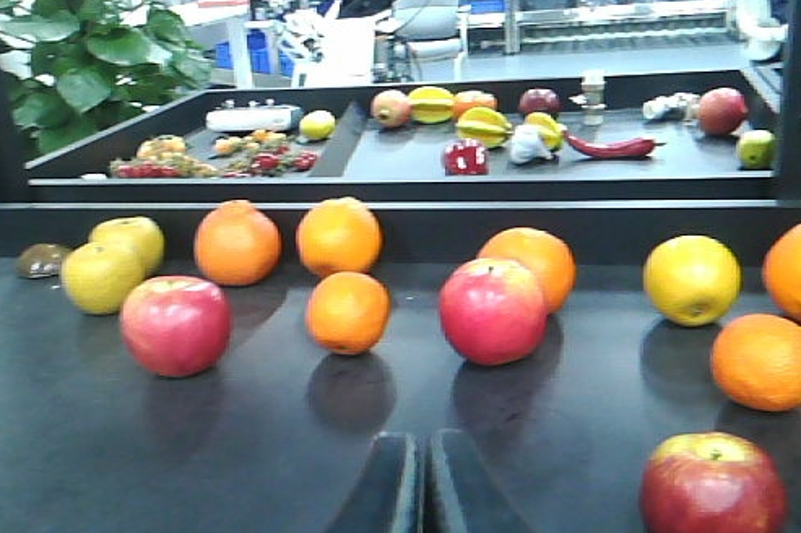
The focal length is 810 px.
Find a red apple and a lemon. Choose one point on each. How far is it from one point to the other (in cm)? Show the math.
Red apple: at (714, 496), depth: about 42.8 cm
Lemon: at (691, 272), depth: about 72.7 cm
Difference across the image: about 15.5 cm
Depth difference = 72.7 - 42.8 = 29.9 cm
Straight-line distance = sqrt(difference across the image^2 + depth difference^2) = sqrt(15.5^2 + 29.9^2) = 33.7 cm
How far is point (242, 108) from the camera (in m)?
1.65
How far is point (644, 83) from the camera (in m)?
1.58
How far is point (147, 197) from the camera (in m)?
1.13
